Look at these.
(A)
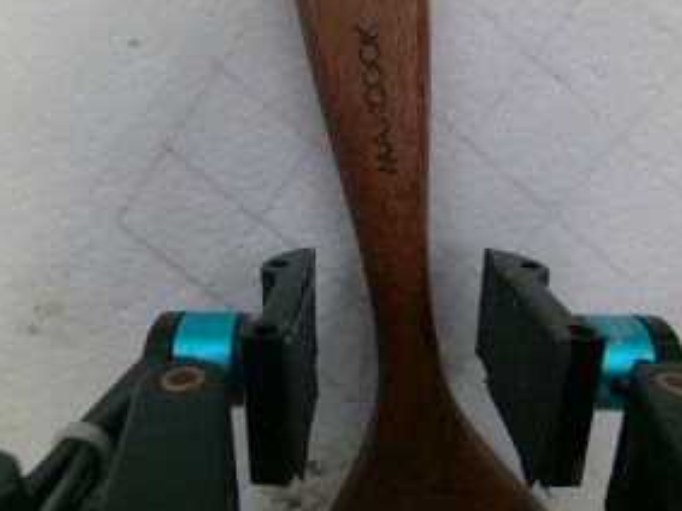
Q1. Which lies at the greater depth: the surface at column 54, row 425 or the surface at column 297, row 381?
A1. Looks like the surface at column 54, row 425.

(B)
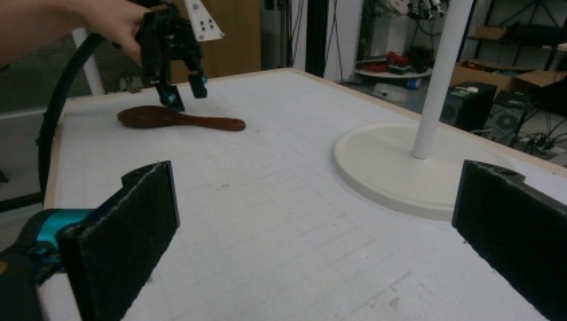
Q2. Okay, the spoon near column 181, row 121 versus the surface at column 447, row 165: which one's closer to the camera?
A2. That would be the surface at column 447, row 165.

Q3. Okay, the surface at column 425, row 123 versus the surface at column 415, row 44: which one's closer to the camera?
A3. That's the surface at column 425, row 123.

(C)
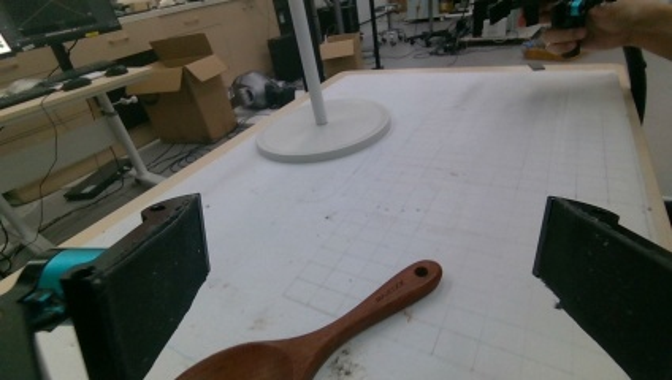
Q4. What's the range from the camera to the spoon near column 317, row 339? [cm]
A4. Close to 21.8 cm.

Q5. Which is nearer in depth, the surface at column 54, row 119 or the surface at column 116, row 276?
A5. The closer one is the surface at column 116, row 276.

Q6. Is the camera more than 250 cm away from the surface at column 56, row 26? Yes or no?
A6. no

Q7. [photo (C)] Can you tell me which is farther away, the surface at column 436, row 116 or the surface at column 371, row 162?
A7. The surface at column 436, row 116 is more distant.

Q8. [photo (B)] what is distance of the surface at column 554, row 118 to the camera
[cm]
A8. About 218.9 cm.

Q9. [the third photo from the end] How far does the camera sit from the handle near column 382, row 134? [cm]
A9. Roughly 8.1 cm from the viewpoint.

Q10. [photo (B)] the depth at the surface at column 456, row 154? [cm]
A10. Depth: 35.6 cm.

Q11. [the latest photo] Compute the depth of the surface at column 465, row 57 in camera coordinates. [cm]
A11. Maybe 303.1 cm.

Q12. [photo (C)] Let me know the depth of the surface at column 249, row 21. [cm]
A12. It's 311.3 cm away.

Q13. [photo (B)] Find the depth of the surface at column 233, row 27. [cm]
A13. That's 203.5 cm.

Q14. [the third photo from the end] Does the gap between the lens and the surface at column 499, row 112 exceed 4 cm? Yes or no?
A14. yes

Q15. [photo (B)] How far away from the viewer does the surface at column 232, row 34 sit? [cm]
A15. Maybe 204.6 cm.

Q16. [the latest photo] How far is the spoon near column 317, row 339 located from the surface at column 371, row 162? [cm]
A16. Looks like 25.6 cm.

